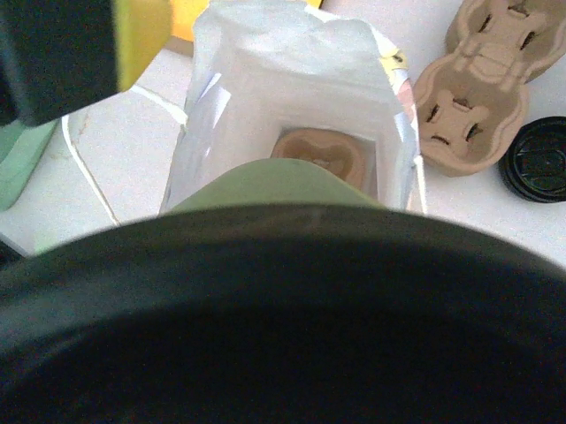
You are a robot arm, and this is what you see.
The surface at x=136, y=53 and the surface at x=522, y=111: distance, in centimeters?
Just about 34.5 centimeters.
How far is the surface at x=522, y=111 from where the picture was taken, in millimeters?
I'd say 325 millimeters.
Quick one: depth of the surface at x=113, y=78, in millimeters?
It's about 129 millimeters away.
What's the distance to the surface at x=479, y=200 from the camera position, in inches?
Its depth is about 15.9 inches.
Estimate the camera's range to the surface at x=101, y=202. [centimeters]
I'd say 48.9 centimeters.
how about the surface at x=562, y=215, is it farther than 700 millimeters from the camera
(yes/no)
no
